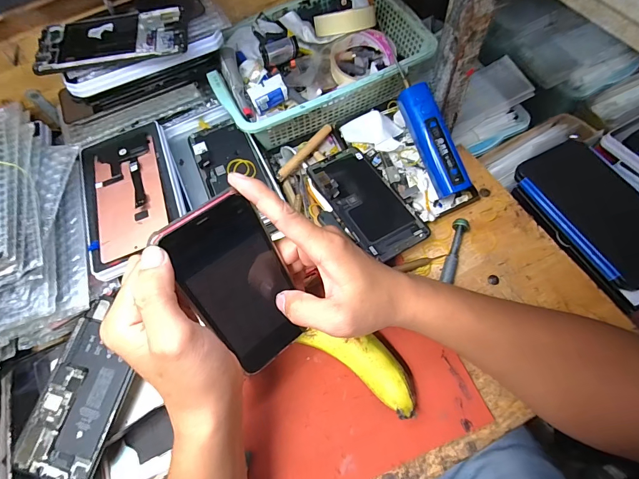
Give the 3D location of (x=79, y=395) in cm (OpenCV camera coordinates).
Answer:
(-22.0, 14.3, 31.9)

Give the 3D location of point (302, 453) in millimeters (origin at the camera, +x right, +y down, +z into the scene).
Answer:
(-15, 192, 314)

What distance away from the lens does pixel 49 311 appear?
31.6cm

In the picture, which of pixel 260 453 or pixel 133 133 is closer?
pixel 260 453

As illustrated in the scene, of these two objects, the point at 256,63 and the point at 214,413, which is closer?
the point at 214,413

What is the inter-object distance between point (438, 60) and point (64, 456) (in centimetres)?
51.4

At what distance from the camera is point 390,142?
1.426ft

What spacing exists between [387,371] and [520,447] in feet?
0.971

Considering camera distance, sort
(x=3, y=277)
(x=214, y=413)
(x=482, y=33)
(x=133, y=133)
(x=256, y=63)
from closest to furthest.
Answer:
(x=214, y=413), (x=3, y=277), (x=482, y=33), (x=133, y=133), (x=256, y=63)

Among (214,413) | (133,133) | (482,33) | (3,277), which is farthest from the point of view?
(133,133)

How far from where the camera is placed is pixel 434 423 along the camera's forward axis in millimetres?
313

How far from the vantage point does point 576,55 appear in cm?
54.4

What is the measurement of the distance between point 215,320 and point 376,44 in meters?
0.408

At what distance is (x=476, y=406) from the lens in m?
0.313

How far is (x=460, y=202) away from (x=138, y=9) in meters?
0.420

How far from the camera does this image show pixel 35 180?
34.8cm

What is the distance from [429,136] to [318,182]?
5.31 inches

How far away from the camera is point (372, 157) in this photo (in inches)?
17.45

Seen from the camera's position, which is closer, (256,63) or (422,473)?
(422,473)

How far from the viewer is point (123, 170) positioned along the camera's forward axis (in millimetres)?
396

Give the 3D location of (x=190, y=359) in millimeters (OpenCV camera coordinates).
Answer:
(-76, 70, 204)

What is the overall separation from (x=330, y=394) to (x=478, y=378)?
141 millimetres

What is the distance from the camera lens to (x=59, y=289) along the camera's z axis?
0.331 m
